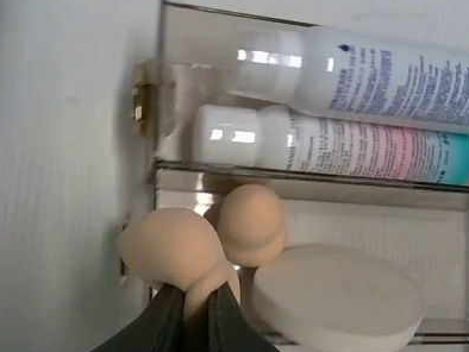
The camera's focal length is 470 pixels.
**Sweeping the round cream puff at (337, 299) farther from the beige egg-shaped sponge at (176, 250): fingers go on which side of the round cream puff at (337, 299), left or right, in the camera view?
(A) right (B) left**
B

**After rotating the image 180 degrees, does the round cream puff at (337, 299) appear to the left of the beige egg-shaped sponge at (176, 250)?
(A) no (B) yes**
B

**If something moved straight from the lens to each object at the same pace, which trip, to the round cream puff at (337, 299) or the beige egg-shaped sponge at (176, 250), would be slower?
(A) the round cream puff (B) the beige egg-shaped sponge**
A

